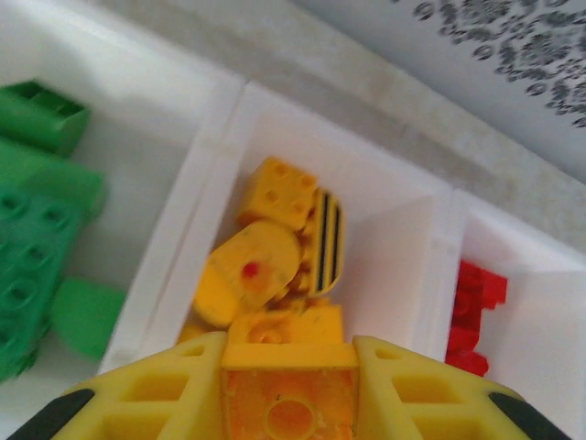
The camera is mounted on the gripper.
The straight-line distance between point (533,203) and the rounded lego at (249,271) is 28.9cm.
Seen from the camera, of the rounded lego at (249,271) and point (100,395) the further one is the rounded lego at (249,271).
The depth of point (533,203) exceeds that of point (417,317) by 16.1cm.
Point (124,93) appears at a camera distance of 17.9cm.
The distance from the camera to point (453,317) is 20.6cm.
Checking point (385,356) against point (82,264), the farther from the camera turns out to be point (82,264).
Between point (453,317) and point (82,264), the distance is 20.9cm.
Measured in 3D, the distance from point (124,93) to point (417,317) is 18.1cm.
